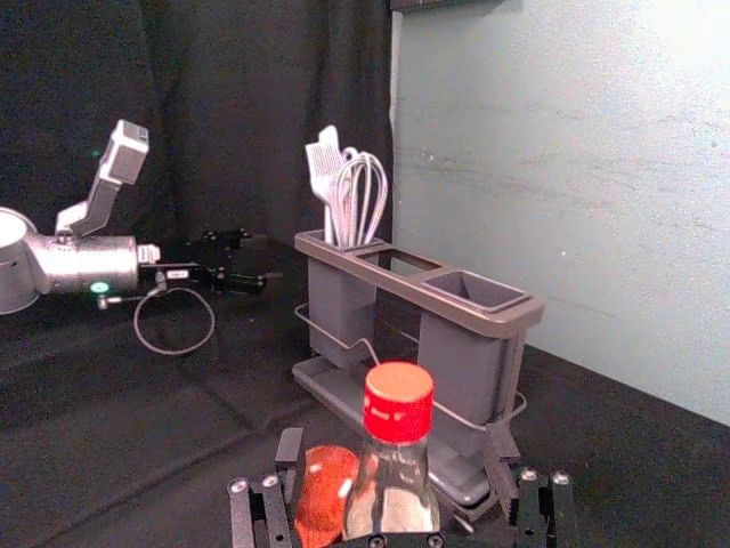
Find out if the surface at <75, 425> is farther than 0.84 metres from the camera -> Nope.
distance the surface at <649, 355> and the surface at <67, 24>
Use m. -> 1.069 metres.
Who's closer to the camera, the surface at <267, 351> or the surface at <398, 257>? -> The surface at <398, 257>.
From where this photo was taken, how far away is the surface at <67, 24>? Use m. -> 0.680 metres.
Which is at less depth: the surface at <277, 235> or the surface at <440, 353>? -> The surface at <440, 353>.
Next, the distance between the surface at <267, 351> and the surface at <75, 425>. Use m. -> 0.203 metres.
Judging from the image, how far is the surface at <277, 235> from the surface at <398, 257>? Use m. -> 0.653 metres.
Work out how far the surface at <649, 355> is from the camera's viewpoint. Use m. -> 0.750 metres.
